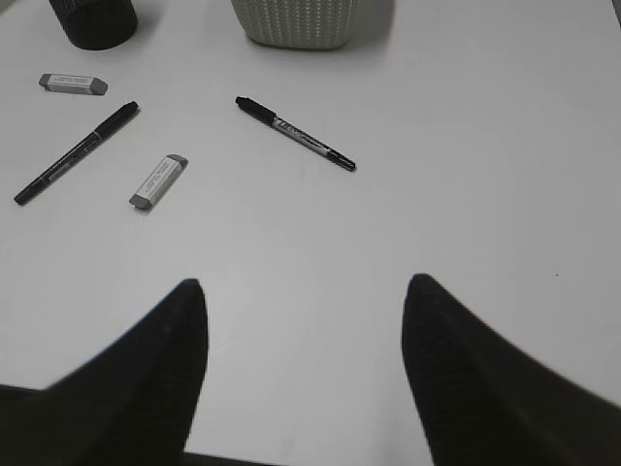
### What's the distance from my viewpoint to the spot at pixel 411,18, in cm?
About 53.6 centimeters.

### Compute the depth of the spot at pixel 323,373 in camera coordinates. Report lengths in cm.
Somewhere near 33.3 centimeters.

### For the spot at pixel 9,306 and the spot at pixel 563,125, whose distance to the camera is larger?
Farther: the spot at pixel 563,125

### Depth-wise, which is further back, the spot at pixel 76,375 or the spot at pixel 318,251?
It's the spot at pixel 318,251.

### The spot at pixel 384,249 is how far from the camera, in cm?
That's 38.4 centimeters.

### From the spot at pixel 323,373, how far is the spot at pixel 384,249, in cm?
It comes to 11.0 centimeters.

